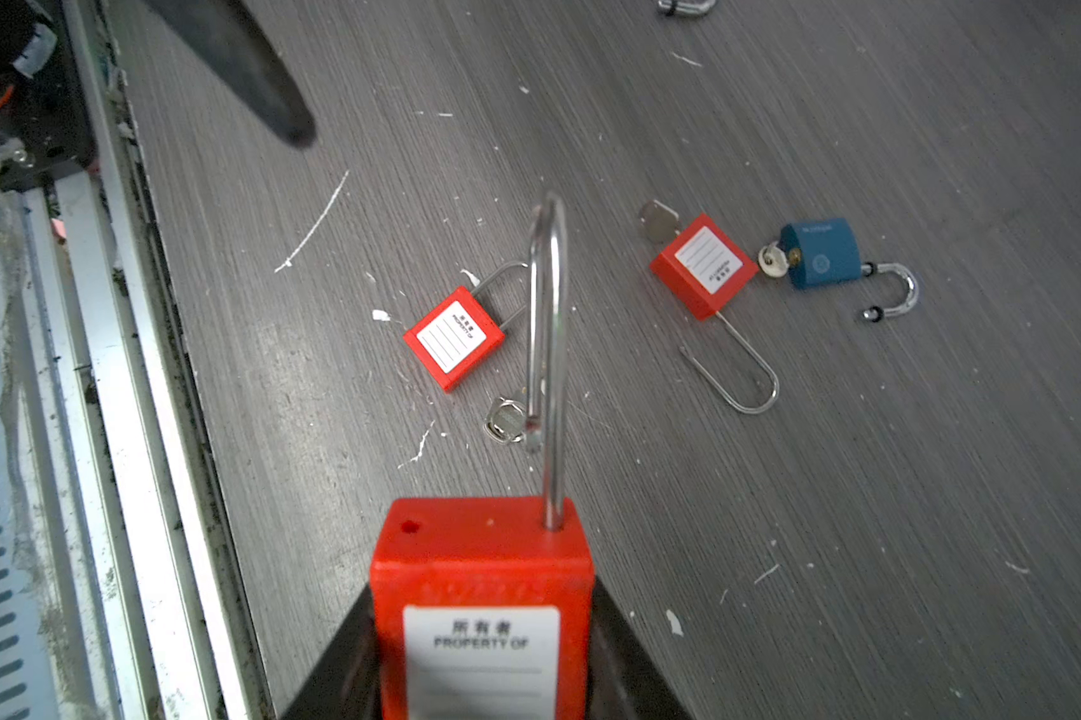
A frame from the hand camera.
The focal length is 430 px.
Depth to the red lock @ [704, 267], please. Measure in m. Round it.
0.25 m
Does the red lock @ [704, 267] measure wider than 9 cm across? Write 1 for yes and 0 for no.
0
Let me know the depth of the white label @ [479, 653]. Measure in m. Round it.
0.08 m
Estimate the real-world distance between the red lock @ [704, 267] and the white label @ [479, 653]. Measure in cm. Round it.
23 cm
